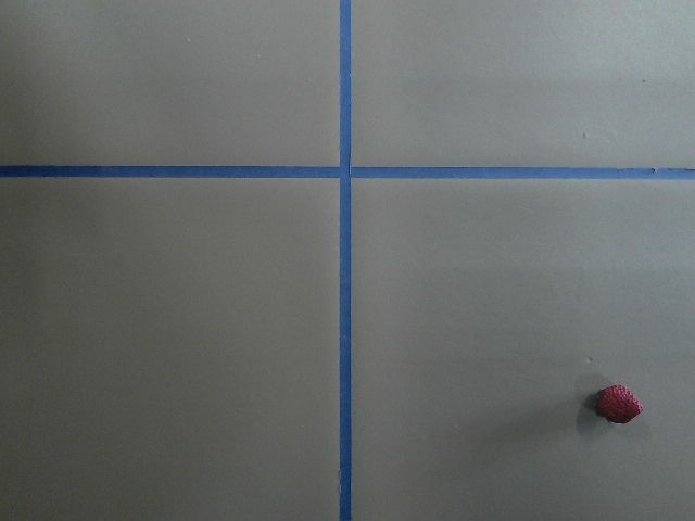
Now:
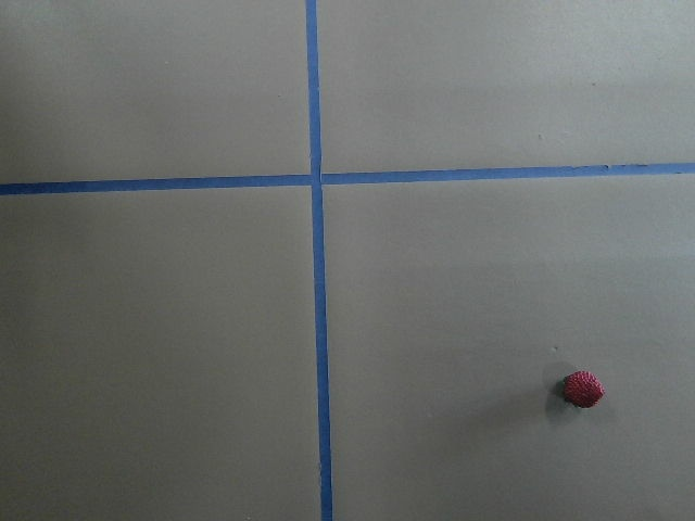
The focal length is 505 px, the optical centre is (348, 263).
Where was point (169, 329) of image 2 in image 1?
[185, 326]
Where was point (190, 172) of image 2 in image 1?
[211, 159]
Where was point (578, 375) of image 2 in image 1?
[614, 389]
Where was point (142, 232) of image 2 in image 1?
[158, 222]
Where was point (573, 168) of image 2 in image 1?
[618, 170]
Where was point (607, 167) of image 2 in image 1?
[654, 170]
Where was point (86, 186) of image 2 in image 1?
[99, 170]
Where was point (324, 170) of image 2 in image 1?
[353, 163]
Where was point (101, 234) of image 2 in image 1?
[114, 223]
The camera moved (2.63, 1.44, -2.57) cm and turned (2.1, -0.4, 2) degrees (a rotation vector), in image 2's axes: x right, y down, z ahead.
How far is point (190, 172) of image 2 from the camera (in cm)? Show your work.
Same point in image 1: (211, 159)
Lens distortion: small
With the camera's turn undone = (211, 159) rotated by (-2.1, 0.4, -2) degrees = (212, 183)
Shift in x = 212 - 190 = 22 px
Pixels from centre = 212 - 348 = -136 px
Depth = (focal length × move right - pixels from centre × move ahead) / shift = (505 × 2.63 - (-136) × (-2.57)) / 22 = (1328.15 - 349.52) / 22 = 978.63 / 22 = 44.5 cm
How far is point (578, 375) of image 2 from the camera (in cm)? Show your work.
Same point in image 1: (614, 389)
Lens distortion: small
With the camera's turn undone = (614, 389) rotated by (-2.1, 0.4, -2) degrees = (626, 400)
Shift in x = 626 - 578 = 48 px
Pixels from centre = 626 - 348 = 278 px
Depth = (focal length × move right - pixels from centre × move ahead) / shift = (505 × 2.63 - 278 × (-2.57)) / 48 = (1328.15 - (-714.46)) / 48 = 2042.61 / 48 = 42.6 cm
